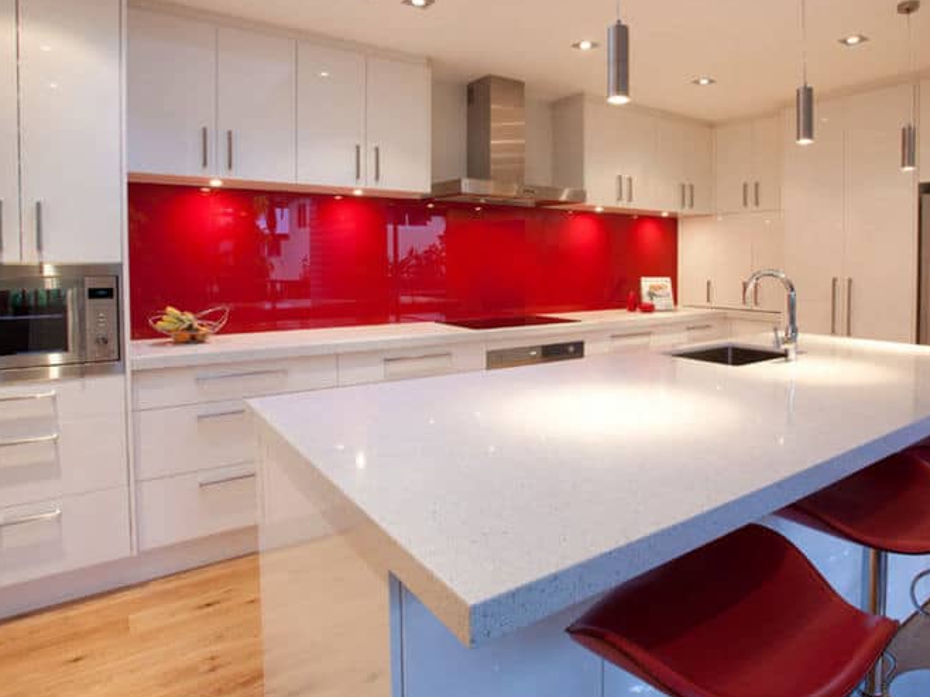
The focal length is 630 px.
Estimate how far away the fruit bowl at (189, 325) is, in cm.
275.2
